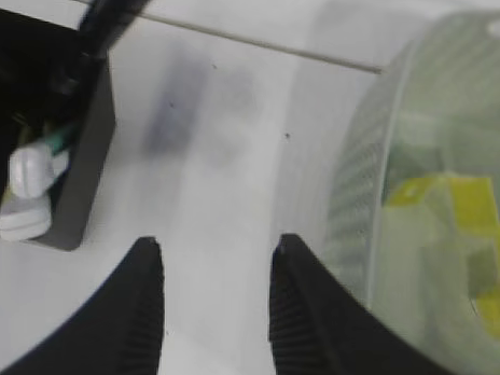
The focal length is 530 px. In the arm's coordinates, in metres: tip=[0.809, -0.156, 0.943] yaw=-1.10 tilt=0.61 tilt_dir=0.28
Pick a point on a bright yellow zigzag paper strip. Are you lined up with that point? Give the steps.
Bright yellow zigzag paper strip: at (474, 204)
Spot straight below the gripper: (171, 239)
Error right in the picture: about 0.153 m
Error up in the picture: about 0.016 m
Picture right, in the arm's axes = (cos(yaw), sin(yaw)) = (cos(-1.10), sin(-1.10)) = (0.454, -0.891)
Picture up, in the arm's axes = (-sin(yaw), cos(yaw)) = (0.891, 0.454)
Move = error right * picture right + error up * picture up = 0.153 * (0.454, -0.891) + 0.016 * (0.891, 0.454) = (0.084, -0.129) m
Goal = tip + move = (0.809, -0.156) + (0.084, -0.129) = (0.893, -0.285) m
Distance to move = sqrt(0.084^2 + (-0.129)^2) = 0.154 m
Lined up (within 0.02 m)? 0.154 >= 0.02, so no
